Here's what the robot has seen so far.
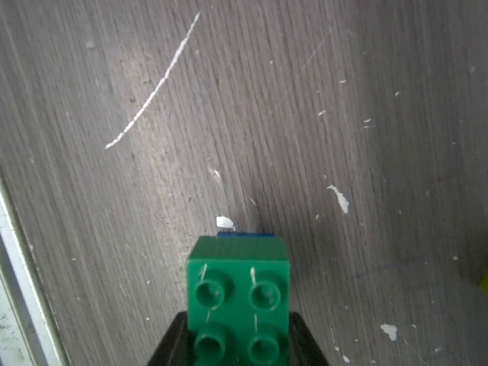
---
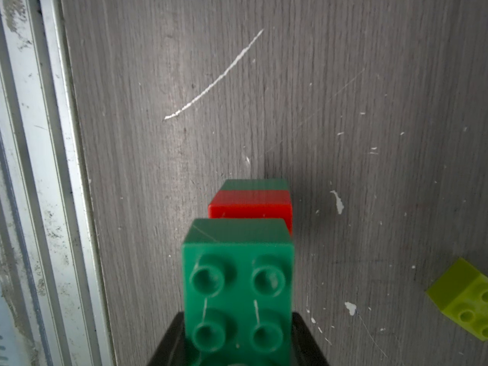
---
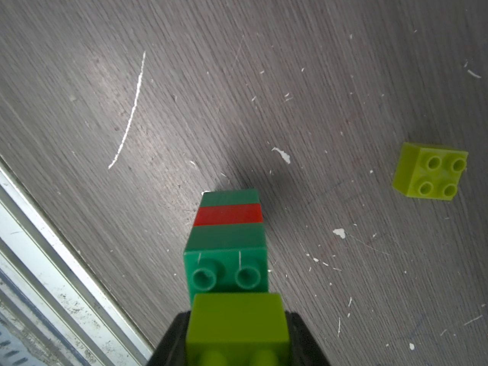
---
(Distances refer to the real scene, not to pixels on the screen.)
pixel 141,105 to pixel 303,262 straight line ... 16.1 centimeters
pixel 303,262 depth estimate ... 20.7 centimeters
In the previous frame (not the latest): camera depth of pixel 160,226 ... 18.9 centimeters
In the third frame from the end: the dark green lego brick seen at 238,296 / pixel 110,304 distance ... 11.1 centimeters
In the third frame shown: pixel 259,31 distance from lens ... 15.6 centimeters
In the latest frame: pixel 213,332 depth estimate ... 7.8 centimeters
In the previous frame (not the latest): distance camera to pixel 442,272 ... 16.9 centimeters
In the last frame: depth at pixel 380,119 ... 17.3 centimeters
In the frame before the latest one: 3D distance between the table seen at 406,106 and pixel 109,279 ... 23.9 centimeters
